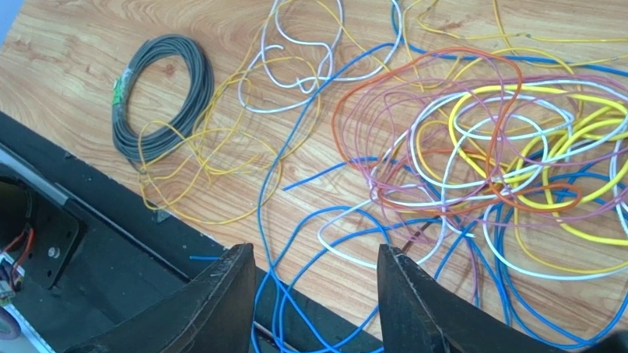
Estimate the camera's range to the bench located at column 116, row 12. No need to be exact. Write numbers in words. fifty-five centimetres
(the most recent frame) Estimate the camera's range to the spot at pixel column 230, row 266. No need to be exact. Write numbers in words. twelve centimetres
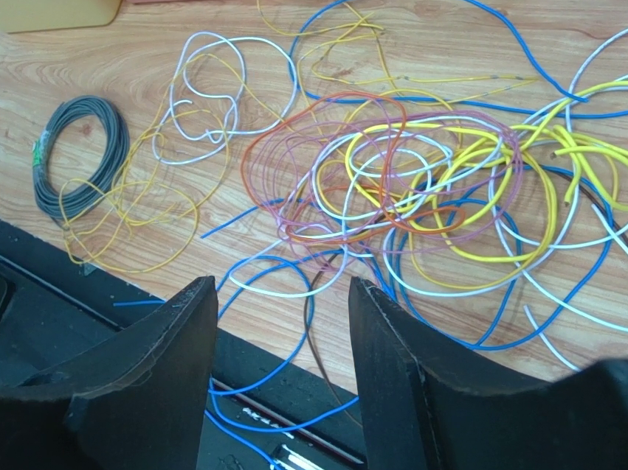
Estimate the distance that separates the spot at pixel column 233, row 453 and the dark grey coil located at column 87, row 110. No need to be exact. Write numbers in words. thirty-four centimetres
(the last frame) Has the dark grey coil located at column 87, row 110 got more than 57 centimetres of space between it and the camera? nope
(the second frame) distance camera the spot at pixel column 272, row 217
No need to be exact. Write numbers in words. thirty-four centimetres
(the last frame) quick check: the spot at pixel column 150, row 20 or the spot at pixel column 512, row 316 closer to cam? the spot at pixel column 512, row 316
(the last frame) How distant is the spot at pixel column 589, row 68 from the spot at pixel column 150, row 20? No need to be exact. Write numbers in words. thirty-eight centimetres
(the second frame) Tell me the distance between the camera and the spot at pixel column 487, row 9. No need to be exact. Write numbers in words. thirty-two centimetres
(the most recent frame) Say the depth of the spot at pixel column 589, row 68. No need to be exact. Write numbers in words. twenty-eight centimetres
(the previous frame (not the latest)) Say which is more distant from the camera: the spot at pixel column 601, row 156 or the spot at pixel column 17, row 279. the spot at pixel column 17, row 279
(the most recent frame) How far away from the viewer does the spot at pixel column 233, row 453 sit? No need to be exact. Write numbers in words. thirty-one centimetres
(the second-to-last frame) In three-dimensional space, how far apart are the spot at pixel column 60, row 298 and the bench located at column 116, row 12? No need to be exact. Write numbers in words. thirty-one centimetres
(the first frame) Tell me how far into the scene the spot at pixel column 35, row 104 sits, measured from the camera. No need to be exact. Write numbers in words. fifty-eight centimetres
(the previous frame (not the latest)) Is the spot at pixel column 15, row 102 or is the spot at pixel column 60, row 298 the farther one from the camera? the spot at pixel column 15, row 102
